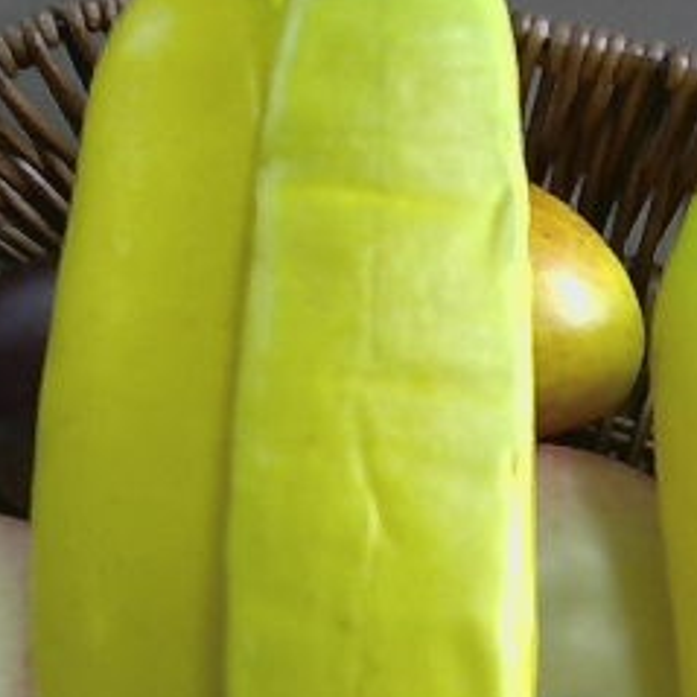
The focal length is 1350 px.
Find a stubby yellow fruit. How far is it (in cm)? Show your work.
Position in the image: (584, 304)
Opposite edges: (587, 223), (587, 421)
Span in the image = 421 − 223 = 198 px
Real span ≈ 3.4 cm
Distance = focal length × real span / span in the image = 1350 × 3.4 / 198 = 23.2 cm
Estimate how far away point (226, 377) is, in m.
0.149
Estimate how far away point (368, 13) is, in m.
0.138
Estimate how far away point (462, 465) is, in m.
0.124
